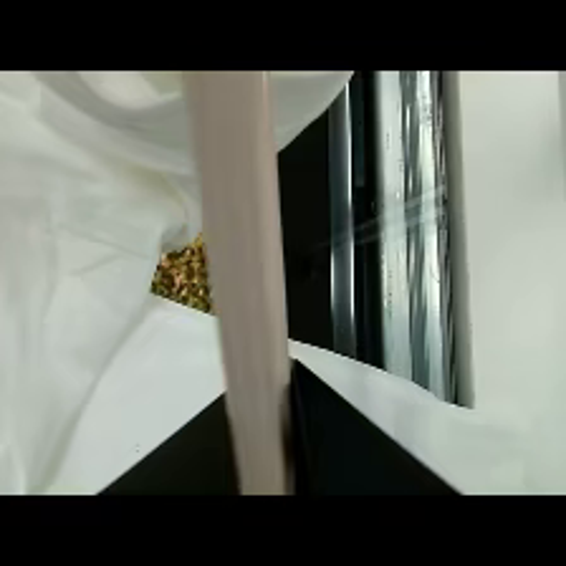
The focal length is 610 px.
the spot at pixel x=24, y=347 further than 30 centimetres from cam
No.
Would the spot at pixel x=410, y=99 be more than 10 centimetres from the camera in this shot?
Yes.
I'd like the distance from the camera to the spot at pixel x=190, y=301. Measure in cm.
28
The spot at pixel x=493, y=284 is how far from the camera? Measure in cm.
32
Can you estimate how far the spot at pixel x=514, y=284 is from the spot at pixel x=458, y=319? Measure in cm.
4
Taking 50 centimetres as the threshold, is the spot at pixel x=458, y=319 beyond it from the camera?
No.
If I'm looking through this camera, how far away is the spot at pixel x=514, y=284? Measure in cm.
32
Please report the distance between the lens and the spot at pixel x=544, y=299. Measure in cm.
32
